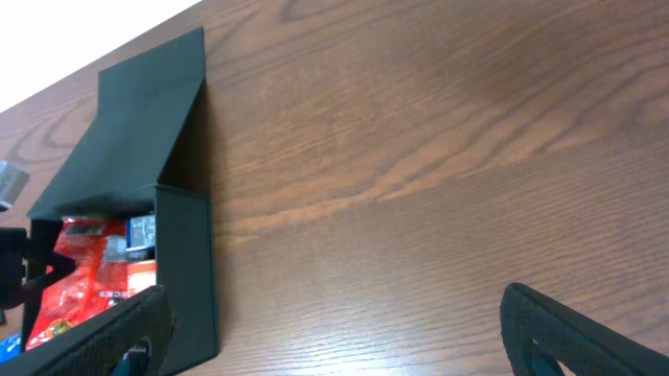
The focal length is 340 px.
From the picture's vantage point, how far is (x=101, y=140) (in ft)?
1.470

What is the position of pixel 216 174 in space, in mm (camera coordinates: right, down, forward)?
(-139, -14, 411)

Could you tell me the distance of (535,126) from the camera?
0.300 m

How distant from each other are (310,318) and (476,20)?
1.115 ft

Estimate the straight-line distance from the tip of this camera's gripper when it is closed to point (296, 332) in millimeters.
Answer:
272

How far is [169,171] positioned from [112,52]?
251mm

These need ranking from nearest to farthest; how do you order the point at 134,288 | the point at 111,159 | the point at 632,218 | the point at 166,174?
the point at 632,218 → the point at 134,288 → the point at 111,159 → the point at 166,174

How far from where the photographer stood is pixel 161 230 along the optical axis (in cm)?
33.7

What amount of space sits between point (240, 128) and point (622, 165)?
37.7 centimetres

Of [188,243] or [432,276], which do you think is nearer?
[432,276]

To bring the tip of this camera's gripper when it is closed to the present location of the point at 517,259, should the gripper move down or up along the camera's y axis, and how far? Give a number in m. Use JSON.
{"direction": "down", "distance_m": 0.027}

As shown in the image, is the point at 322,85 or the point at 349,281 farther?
the point at 322,85

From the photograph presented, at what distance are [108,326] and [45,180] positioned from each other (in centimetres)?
61.1

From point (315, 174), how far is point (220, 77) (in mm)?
195

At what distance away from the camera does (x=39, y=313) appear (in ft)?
1.201

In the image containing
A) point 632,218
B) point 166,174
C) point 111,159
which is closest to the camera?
point 632,218

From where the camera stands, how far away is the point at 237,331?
0.363 metres

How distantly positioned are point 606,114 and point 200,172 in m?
0.421

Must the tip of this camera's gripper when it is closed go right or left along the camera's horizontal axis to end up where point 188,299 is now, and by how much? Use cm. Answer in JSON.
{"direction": "left", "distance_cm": 14.7}

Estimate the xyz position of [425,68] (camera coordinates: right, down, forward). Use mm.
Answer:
(96, -120, 345)

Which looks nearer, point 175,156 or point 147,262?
point 147,262

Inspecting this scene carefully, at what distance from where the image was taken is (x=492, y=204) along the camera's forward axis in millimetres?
300

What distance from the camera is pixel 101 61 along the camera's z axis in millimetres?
533

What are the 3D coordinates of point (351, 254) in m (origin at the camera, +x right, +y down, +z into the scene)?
(0.020, 0.067, 0.336)

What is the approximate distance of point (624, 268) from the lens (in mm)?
259

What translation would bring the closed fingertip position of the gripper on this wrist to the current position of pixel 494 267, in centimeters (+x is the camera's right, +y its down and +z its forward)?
(14.1, 3.5, 19.5)

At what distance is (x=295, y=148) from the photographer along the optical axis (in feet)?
1.246
